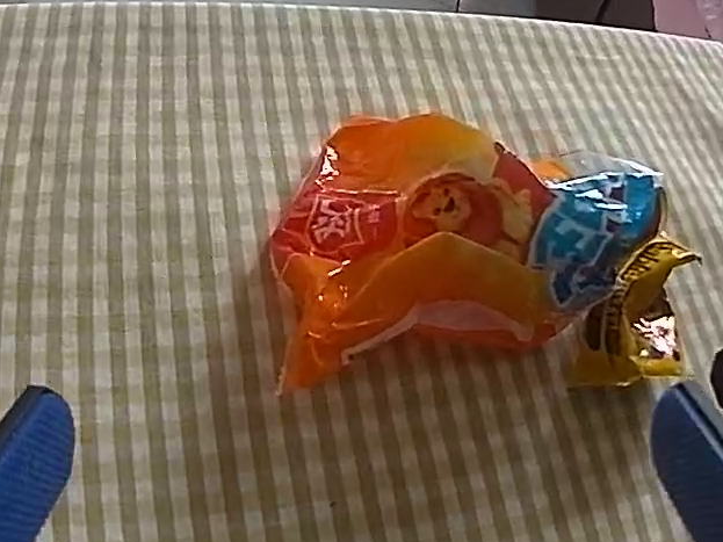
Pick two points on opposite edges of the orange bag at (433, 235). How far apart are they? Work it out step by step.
Physical size: about 12.6 cm
Opposite edges: (271, 263), (659, 197)
Size in pixels = sqrt((659 - 271)^2 + (263 - 197)^2) = 394 px
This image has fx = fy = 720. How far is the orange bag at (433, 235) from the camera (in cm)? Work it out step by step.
Distance from the camera = focal length * physical size / size in pixels = 720 * 12.6 / 394 = 23.0 cm
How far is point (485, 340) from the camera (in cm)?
23.3
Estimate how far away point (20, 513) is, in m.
0.09
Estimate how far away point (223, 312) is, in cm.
22.7
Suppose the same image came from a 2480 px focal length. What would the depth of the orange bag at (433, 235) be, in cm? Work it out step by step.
Distance from the camera = focal length * physical size / size in pixels = 2480 * 12.6 / 394 = 79.3 cm
